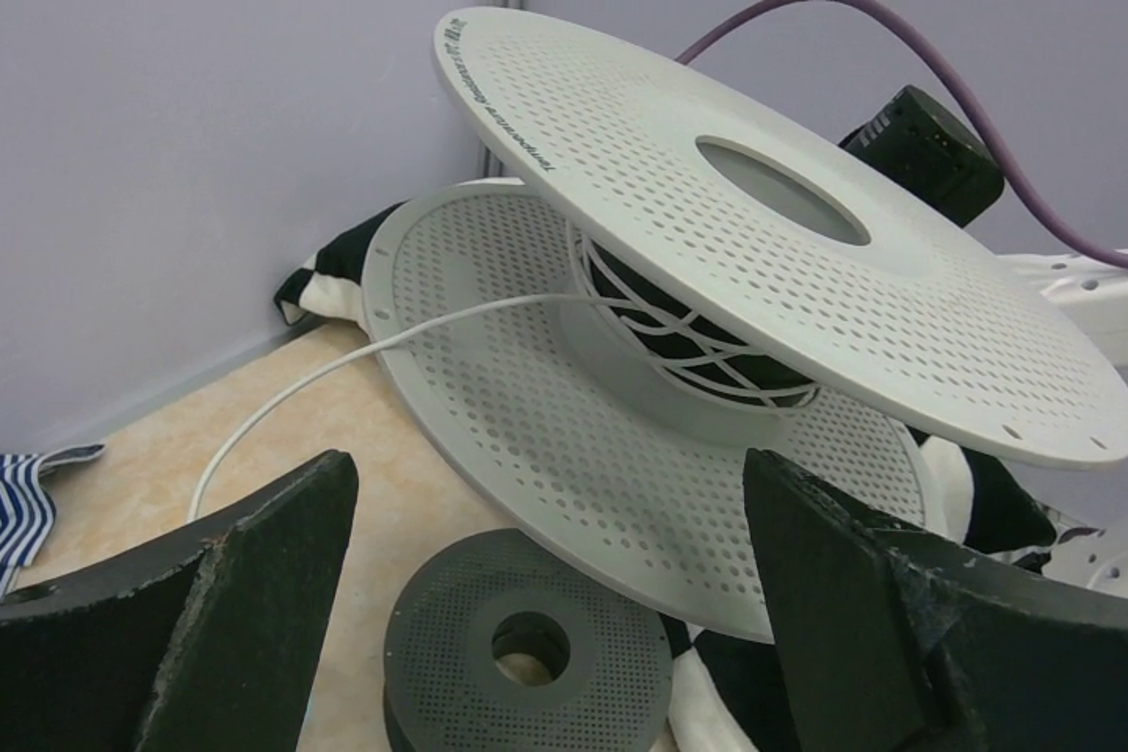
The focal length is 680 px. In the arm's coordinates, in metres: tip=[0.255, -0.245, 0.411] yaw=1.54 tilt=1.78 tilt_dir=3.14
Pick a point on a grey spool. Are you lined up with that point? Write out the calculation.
Grey spool: at (497, 602)
Spot straight below the gripper: (548, 464)
Offset right in the image ≈ 0.005 m, ignoring height (the point only appears left of the landing spot because of the viewpoint)
Offset up in the image ≈ 0.181 m, ignoring height (the point only appears below the landing spot because of the viewpoint)
Image right, in the arm's axes = (cos(yaw), sin(yaw)) = (cos(1.54), sin(1.54)) = (0.031, 1.000)
Image up, in the arm's axes = (-sin(yaw), cos(yaw)) = (-1.000, 0.031)
Move = offset right × image right + offset up × image up = 0.005 × (0.031, 1.000) + 0.181 × (-1.000, 0.031) = (-0.181, 0.011) m
Target = tip + move = (0.255, -0.245) + (-0.181, 0.011) = (0.074, -0.234) m
Distance to move = √((-0.181)² + 0.011²) = 0.181 m
Lined up (within 0.02 m)? 0.181 ≥ 0.02, so no
